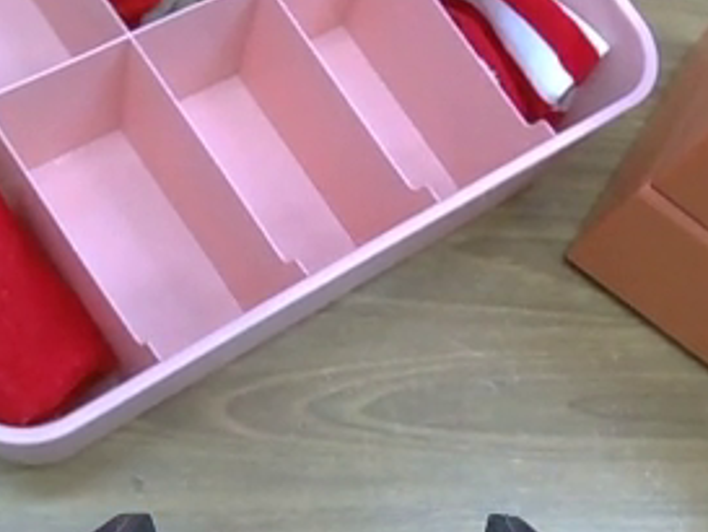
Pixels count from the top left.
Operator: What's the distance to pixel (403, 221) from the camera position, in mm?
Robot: approx. 403mm
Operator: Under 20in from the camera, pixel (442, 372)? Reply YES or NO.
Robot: YES
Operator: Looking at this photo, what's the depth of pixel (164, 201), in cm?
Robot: approx. 43.0cm
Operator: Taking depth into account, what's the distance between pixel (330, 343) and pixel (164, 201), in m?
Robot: approx. 0.091m
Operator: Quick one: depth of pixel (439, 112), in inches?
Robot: approx. 17.9in
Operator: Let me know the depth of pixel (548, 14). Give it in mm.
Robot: approx. 436mm
